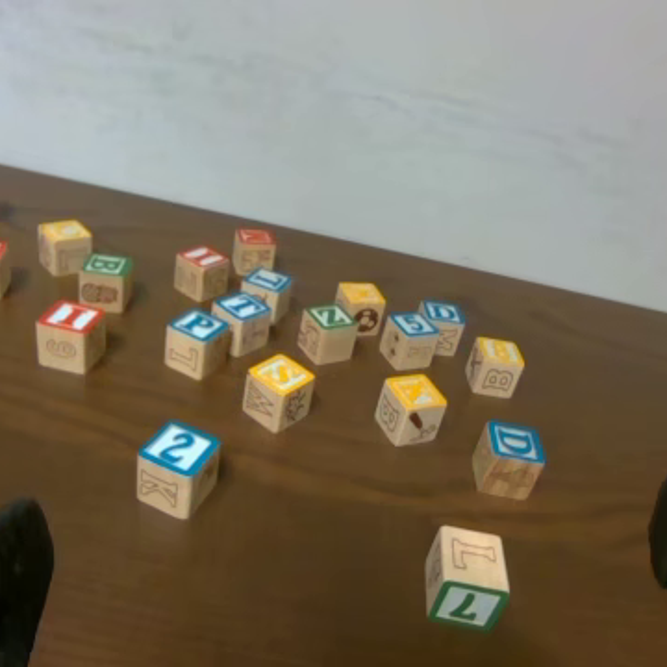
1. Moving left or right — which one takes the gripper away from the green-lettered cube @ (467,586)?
left
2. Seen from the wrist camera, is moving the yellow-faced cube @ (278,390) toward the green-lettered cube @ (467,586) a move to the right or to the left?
right
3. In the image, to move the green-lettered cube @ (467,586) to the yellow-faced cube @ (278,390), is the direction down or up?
up
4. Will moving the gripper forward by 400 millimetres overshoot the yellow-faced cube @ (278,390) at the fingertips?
Yes.
